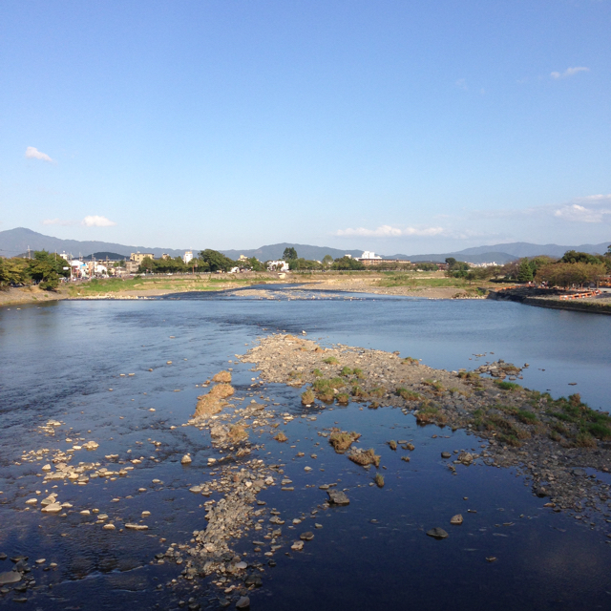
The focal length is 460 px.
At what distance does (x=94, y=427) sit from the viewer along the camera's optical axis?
13422mm

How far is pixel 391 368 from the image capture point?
20.1m

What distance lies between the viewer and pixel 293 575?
7.16m

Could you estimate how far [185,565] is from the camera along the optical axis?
7270mm

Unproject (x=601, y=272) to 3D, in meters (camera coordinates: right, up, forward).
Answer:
(38.35, 4.26, 59.47)

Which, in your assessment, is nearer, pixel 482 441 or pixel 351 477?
pixel 351 477

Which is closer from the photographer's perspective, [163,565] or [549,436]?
[163,565]

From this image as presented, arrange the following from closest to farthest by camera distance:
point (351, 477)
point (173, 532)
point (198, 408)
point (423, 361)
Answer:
point (173, 532) → point (351, 477) → point (198, 408) → point (423, 361)

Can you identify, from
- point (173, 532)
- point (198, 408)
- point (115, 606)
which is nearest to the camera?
point (115, 606)

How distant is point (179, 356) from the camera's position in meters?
24.2

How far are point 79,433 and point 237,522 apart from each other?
6.79 m

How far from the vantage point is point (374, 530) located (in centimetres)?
839

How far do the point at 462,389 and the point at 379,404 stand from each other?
3.44 metres

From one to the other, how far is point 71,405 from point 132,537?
30.1 feet

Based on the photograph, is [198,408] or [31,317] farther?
[31,317]

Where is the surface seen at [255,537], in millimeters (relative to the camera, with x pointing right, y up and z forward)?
(-871, -4040, 7988)

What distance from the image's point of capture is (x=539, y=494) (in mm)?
9586

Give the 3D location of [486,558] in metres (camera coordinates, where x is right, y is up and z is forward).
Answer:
(3.02, -4.22, 7.68)

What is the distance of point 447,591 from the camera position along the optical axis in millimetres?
6977

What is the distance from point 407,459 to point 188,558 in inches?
229

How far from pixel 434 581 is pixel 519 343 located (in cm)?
2491

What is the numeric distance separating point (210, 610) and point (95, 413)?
9934 mm

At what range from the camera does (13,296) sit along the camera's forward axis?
5803cm
